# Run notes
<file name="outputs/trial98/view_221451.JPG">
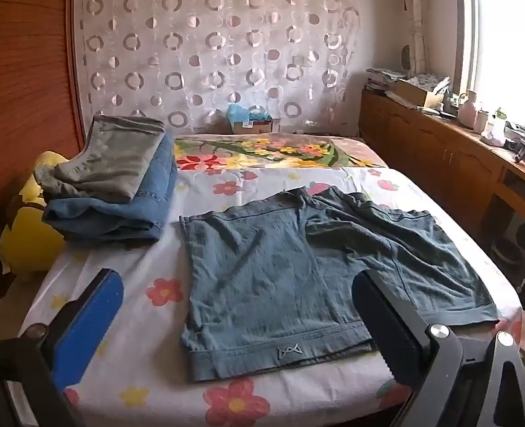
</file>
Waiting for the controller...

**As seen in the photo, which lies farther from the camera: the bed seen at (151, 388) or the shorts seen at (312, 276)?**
shorts

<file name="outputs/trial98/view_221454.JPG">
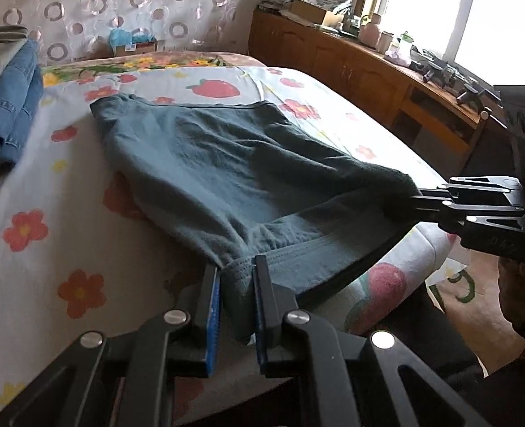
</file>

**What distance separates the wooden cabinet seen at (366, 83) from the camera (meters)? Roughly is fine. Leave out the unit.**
1.33

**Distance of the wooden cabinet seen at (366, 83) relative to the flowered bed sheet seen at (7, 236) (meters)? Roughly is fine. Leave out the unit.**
1.59

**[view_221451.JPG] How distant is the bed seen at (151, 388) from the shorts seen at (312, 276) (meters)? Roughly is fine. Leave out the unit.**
0.22

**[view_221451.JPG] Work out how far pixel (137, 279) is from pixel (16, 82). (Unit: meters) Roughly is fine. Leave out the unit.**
0.86

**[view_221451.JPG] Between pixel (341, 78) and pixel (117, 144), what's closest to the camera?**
pixel (117, 144)

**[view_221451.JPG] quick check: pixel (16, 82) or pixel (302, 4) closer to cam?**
pixel (16, 82)

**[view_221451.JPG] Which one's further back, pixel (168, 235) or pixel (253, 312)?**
pixel (168, 235)

